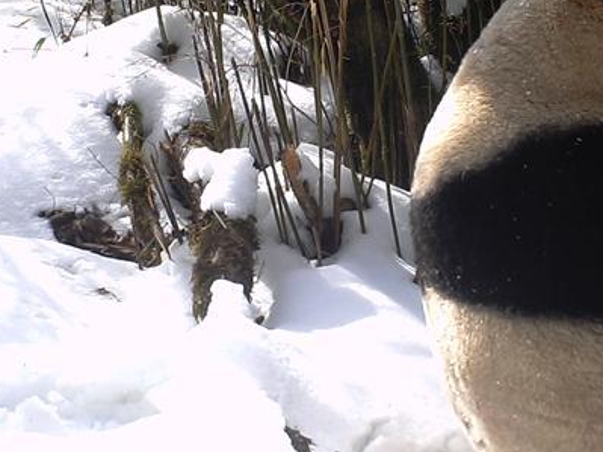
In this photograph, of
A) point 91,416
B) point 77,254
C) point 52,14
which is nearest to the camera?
point 91,416

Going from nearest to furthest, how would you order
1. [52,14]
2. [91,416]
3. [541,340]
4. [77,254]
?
[541,340], [91,416], [77,254], [52,14]

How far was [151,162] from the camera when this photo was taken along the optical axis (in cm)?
351

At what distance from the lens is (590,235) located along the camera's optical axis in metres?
1.97

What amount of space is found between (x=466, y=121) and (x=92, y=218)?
1.78 m

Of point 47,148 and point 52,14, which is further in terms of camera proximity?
point 52,14

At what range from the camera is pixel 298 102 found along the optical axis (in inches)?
146

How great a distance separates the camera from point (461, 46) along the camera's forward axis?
3388 mm

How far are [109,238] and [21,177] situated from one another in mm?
415

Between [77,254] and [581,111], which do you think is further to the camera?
[77,254]

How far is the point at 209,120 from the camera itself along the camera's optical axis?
12.0 ft

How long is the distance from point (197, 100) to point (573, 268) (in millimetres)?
2000

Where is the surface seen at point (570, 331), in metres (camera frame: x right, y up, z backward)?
(0.49, -0.19, -1.99)

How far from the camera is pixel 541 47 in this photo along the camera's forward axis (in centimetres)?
215

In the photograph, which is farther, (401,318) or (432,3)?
(432,3)

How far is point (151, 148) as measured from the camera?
365cm

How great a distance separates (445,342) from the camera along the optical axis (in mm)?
2154

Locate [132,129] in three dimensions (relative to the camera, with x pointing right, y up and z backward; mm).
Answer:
(-584, 334, -3669)

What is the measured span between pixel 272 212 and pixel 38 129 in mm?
1130

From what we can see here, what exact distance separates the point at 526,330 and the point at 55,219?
1985mm

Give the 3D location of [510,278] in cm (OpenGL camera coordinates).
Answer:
(39, -10, -201)

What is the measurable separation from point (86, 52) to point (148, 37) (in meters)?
0.30

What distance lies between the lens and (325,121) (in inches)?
143
